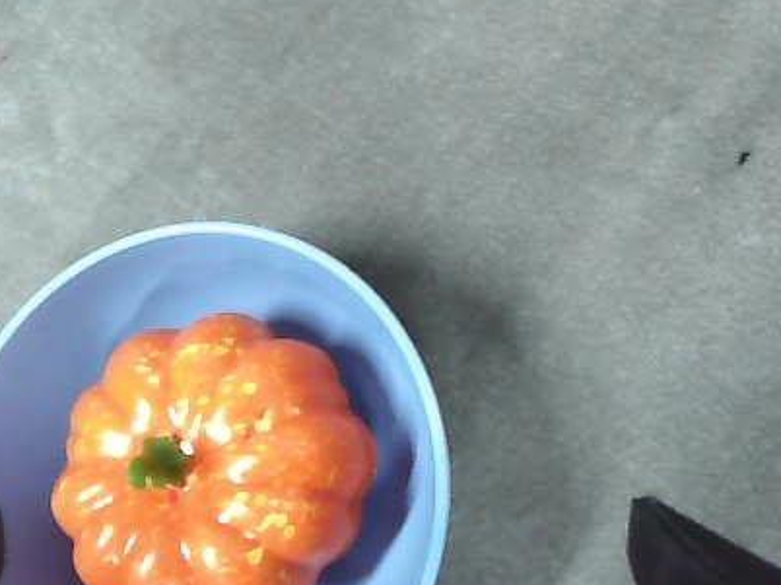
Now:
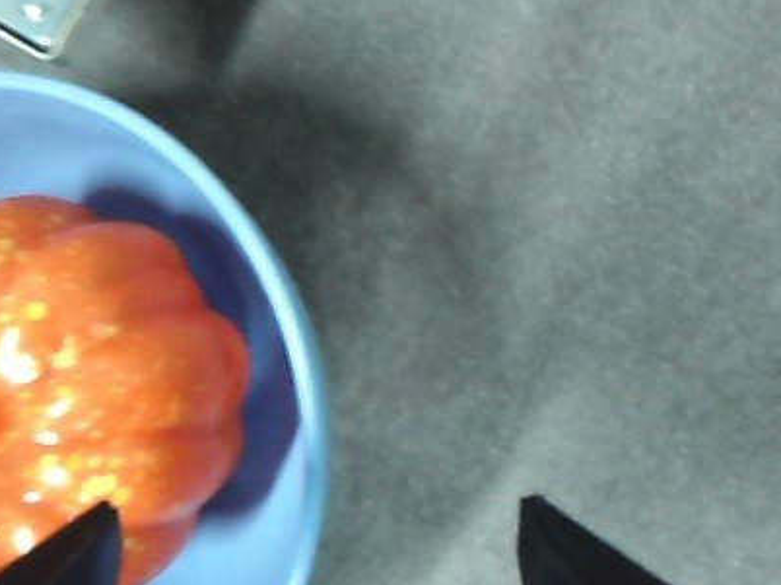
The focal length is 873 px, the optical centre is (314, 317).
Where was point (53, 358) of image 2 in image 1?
[256, 423]
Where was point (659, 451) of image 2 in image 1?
hidden
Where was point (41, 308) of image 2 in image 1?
[253, 386]
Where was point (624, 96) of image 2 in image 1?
[676, 305]
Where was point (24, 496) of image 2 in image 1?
[218, 521]
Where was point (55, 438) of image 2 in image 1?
[248, 480]
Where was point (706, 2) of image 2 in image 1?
[739, 249]
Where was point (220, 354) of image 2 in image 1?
[362, 445]
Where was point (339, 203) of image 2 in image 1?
[452, 354]
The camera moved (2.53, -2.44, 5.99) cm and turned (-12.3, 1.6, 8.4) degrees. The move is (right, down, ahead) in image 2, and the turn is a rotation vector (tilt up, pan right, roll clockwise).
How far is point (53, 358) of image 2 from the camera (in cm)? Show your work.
Same point in image 1: (256, 423)
Lens distortion: small
Corrected for the turn = (256, 423) rotated by (12.3, -1.6, -8.4) degrees = (234, 245)
Parallax in x = 234 − 53 = 181 px
Pixels from centre = 234 − 314 = -80 px
Depth = (focal length × move right − pixels from centre × move ahead) / parallax = (873 × 2.53 − (-80) × 5.99) / 181 = (2208.69 − (-479.2)) / 181 = 2687.89 / 181 = 14.9 cm
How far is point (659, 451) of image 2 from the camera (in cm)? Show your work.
Same point in image 1: hidden, so can't triangulate
Estimated depth ≈ 17.7 cm
